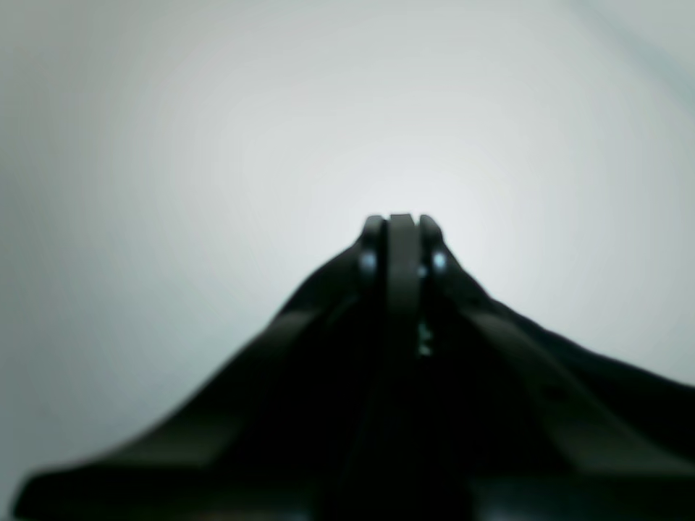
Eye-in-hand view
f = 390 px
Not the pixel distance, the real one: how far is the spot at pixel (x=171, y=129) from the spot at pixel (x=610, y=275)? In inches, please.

about 8 inches

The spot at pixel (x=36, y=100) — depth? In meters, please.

about 0.20 meters

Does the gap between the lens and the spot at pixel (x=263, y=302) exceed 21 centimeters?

no

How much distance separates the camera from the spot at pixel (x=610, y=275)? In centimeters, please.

about 15 centimeters

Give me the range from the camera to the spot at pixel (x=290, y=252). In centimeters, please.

about 16 centimeters

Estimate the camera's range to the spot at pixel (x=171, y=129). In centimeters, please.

about 19 centimeters

